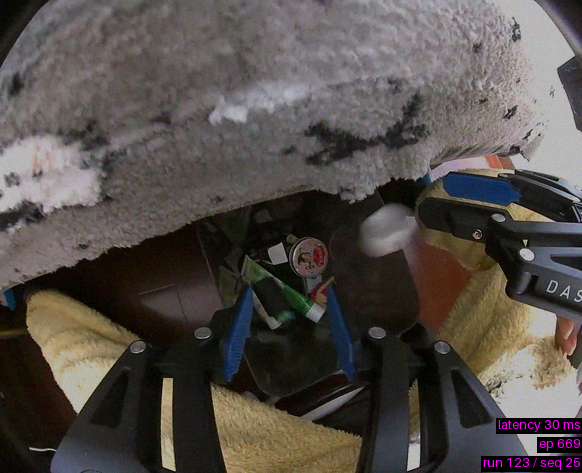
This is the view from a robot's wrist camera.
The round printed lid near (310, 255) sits 368mm from the camera.
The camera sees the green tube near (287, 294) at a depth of 354mm.
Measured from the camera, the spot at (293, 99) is 78mm away.
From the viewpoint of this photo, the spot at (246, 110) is 75mm away.
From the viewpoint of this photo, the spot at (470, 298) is 214mm away.
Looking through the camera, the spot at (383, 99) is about 90mm away.
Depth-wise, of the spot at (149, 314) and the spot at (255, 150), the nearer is the spot at (255, 150).
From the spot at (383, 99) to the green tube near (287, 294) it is 316mm.
